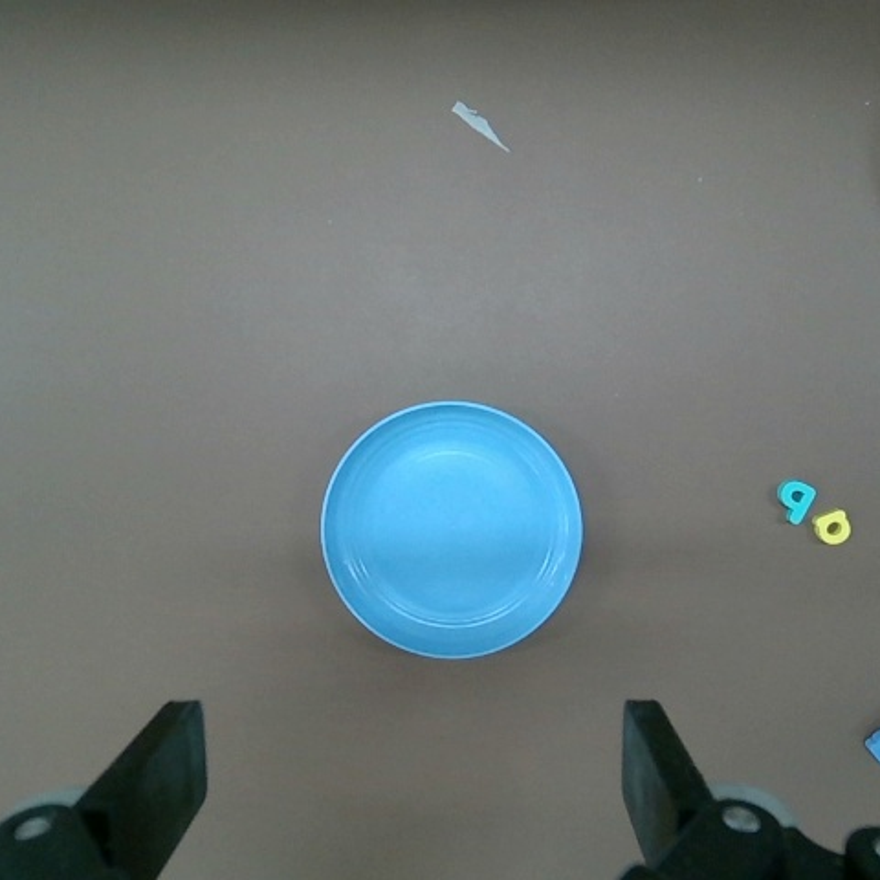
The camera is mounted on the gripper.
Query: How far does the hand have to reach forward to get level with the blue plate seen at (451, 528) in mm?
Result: 392 mm
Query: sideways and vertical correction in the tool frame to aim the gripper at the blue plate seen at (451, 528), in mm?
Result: right 3 mm, down 36 mm
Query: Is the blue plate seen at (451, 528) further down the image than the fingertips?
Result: no
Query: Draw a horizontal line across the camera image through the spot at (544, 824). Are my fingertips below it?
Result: no
